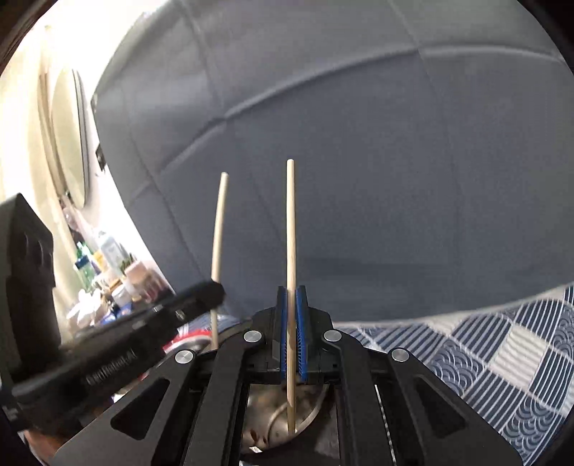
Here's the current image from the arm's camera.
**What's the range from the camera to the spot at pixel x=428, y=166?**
0.159 meters.

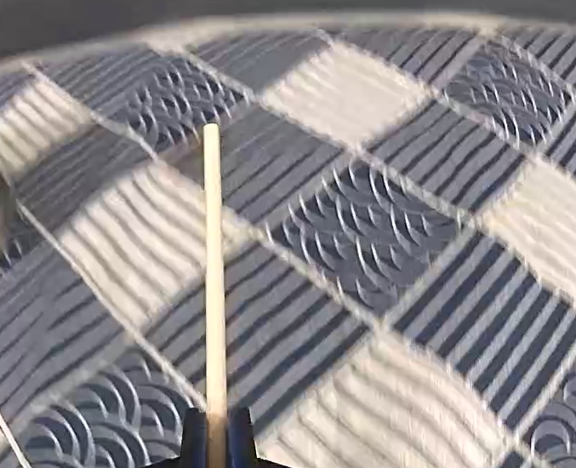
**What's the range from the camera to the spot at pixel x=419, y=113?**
0.296 meters.

